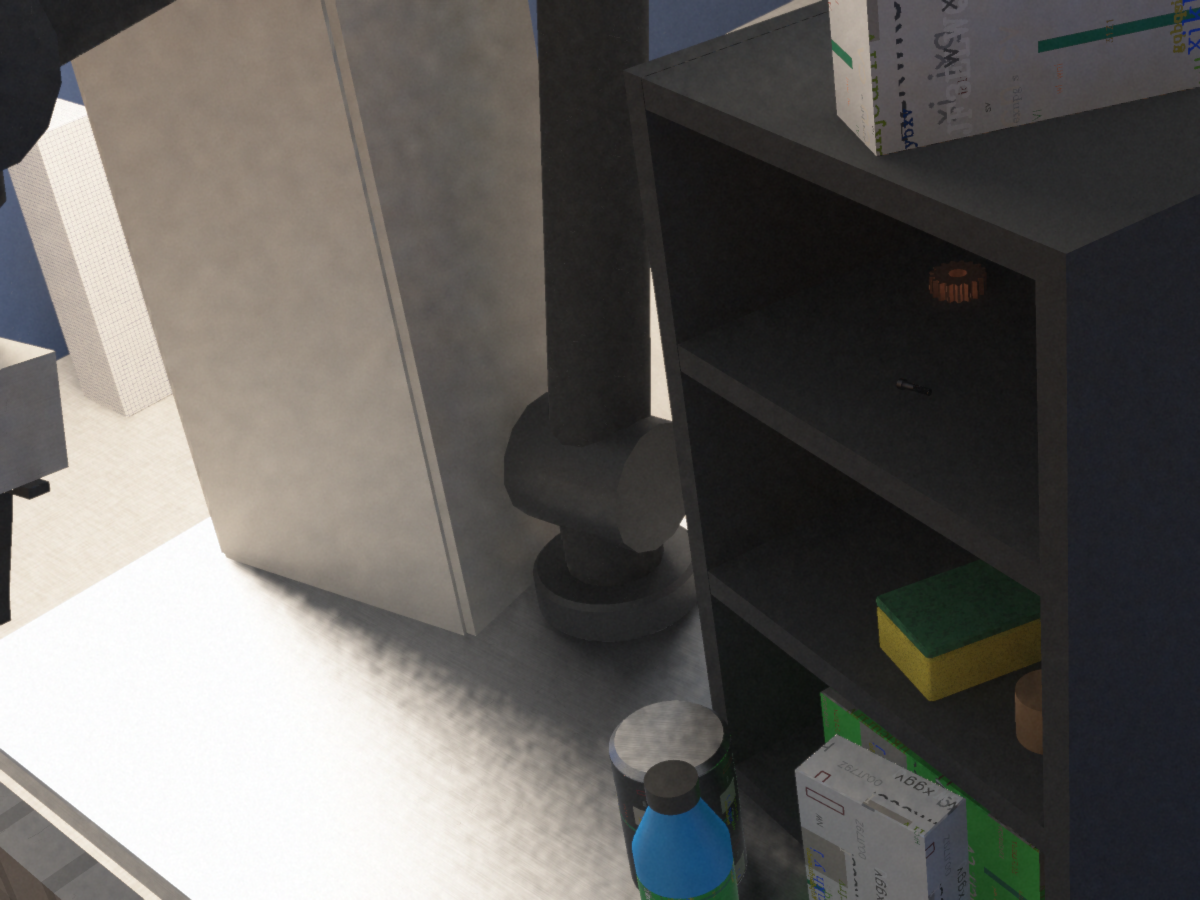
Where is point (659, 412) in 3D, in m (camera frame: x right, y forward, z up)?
(0.107, 3.232, 0.068)

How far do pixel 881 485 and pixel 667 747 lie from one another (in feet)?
0.858

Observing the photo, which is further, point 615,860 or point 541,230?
point 541,230

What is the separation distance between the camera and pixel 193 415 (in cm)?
143.5

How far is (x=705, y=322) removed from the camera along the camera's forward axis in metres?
1.022

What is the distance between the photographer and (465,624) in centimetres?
137.4

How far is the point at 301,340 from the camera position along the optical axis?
4.279 feet

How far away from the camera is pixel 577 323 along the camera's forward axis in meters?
1.253

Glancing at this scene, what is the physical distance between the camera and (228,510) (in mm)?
1477

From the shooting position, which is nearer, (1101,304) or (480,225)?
(1101,304)

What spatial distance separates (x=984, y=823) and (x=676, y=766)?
17.4 centimetres

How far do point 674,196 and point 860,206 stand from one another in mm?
135

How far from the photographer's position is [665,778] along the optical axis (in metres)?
0.977

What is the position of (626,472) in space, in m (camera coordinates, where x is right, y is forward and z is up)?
(0.019, 1.268, -0.016)

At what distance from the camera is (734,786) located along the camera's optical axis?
1083 mm

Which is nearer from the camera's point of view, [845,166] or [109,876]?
[109,876]

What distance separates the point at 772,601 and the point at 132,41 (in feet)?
1.947
